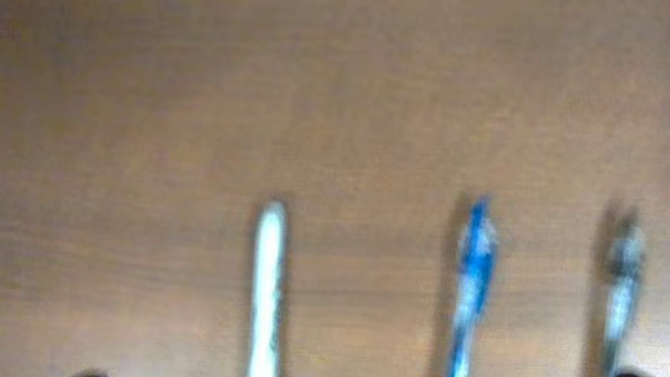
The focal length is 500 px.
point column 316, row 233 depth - 0.245m
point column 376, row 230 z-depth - 0.241m
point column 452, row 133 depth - 0.241m
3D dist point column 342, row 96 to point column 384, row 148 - 0.033m
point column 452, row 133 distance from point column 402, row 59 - 0.043m
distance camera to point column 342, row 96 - 0.249m
